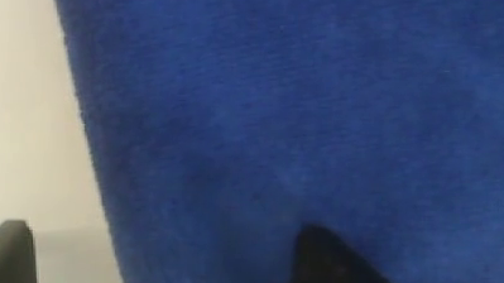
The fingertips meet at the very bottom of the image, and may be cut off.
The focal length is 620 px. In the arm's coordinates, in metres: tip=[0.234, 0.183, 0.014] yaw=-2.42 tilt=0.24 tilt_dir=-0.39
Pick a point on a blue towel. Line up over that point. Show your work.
Blue towel: at (316, 19)
Going straight down, the gripper lands at: (162, 270)
Offset right in the picture ~ 0.027 m
Offset up in the picture ~ 0.048 m
Picture right, in the arm's axes = (cos(yaw), sin(yaw)) = (cos(-2.42), sin(-2.42)) = (-0.751, -0.661)
Picture up, in the arm's axes = (-sin(yaw), cos(yaw)) = (0.661, -0.751)
Move = offset right * picture right + offset up * picture up = 0.027 * (-0.751, -0.661) + 0.048 * (0.661, -0.751) = (0.011, -0.054) m
Goal = tip + move = (0.234, 0.183) + (0.011, -0.054) = (0.245, 0.129) m
Distance to move = sqrt(0.011**2 + (-0.054)**2) = 0.055 m
Lined up to begin with (within 0.02 m)? 0.055 >= 0.02, so no
